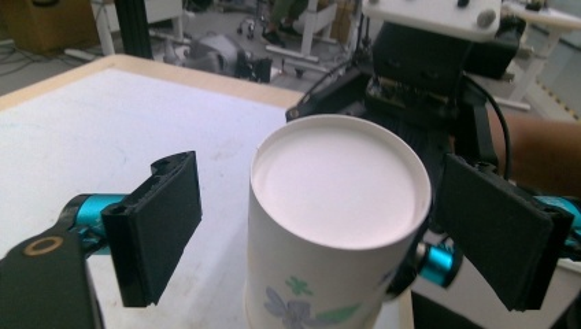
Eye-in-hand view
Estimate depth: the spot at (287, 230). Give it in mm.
80 millimeters.
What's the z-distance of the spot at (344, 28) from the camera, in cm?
The camera is 311.5 centimeters from the spot at (344, 28).
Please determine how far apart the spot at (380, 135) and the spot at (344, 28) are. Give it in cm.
roughly 337.0 centimeters
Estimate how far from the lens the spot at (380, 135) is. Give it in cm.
About 10.6 centimeters.
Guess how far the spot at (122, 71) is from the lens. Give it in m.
That's 0.522 meters.
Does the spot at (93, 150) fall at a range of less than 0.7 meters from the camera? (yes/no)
Yes
